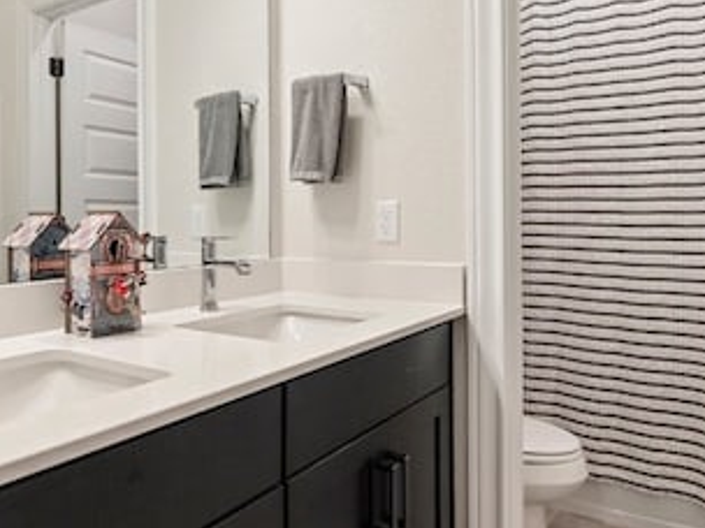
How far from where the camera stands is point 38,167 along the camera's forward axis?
131 cm

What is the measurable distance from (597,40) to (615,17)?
92 mm

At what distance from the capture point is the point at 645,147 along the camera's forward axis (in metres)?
2.46

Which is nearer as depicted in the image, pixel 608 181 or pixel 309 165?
pixel 309 165

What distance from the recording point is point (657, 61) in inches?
95.7

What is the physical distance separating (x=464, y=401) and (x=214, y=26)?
3.89ft

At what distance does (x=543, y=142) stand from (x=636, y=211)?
40 cm

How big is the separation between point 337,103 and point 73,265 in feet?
2.82

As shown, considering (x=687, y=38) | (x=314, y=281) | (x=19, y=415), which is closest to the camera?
(x=19, y=415)

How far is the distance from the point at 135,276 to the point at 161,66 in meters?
0.61

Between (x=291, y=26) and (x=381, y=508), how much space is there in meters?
1.35

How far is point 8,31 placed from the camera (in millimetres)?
1213

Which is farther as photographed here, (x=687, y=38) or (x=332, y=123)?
(x=687, y=38)

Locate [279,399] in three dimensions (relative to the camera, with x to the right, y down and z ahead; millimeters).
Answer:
(-118, 207, 1052)

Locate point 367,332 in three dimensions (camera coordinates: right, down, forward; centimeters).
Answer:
(2, 13, 135)

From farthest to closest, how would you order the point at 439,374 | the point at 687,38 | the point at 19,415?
the point at 687,38 > the point at 439,374 > the point at 19,415

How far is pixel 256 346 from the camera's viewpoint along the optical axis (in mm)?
1195

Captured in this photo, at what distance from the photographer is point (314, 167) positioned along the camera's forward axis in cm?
183

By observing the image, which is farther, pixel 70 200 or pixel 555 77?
pixel 555 77

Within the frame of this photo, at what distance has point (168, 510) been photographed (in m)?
0.83

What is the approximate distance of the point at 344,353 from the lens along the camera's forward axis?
120cm

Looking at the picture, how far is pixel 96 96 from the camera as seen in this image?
1.44 metres

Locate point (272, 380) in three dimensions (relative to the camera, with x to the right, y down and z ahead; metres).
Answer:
(-0.12, 0.17, 1.01)
